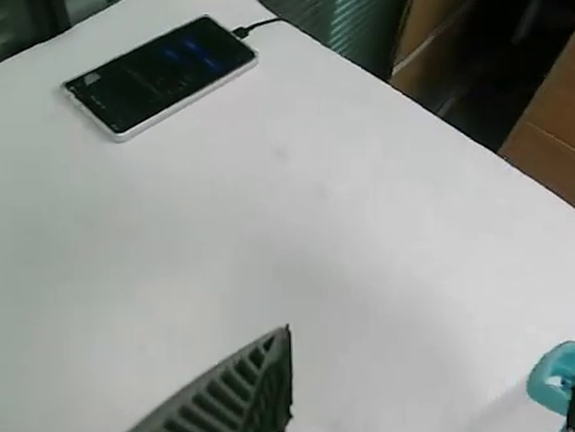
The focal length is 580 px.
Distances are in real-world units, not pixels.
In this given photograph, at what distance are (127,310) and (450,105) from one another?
1.224 meters

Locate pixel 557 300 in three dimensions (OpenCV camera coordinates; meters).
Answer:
(0.203, 0.064, 0.434)

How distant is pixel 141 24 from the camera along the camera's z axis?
475 millimetres

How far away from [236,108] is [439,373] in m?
0.248

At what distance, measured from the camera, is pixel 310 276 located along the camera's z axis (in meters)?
0.409

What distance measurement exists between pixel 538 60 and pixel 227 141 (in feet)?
3.824

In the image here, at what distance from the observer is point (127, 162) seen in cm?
42.1

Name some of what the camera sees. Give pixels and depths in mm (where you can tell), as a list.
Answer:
- blue rings (570, 374)
- black phone (160, 73): 454 mm

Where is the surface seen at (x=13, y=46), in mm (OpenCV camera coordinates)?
(-212, -131, 459)

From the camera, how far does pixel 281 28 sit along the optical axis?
49.9 centimetres

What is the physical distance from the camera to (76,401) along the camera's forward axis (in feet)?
1.140

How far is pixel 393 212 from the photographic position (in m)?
0.444

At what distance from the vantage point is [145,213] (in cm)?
40.7

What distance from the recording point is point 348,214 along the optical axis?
0.436 m

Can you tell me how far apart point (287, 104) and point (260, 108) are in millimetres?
23
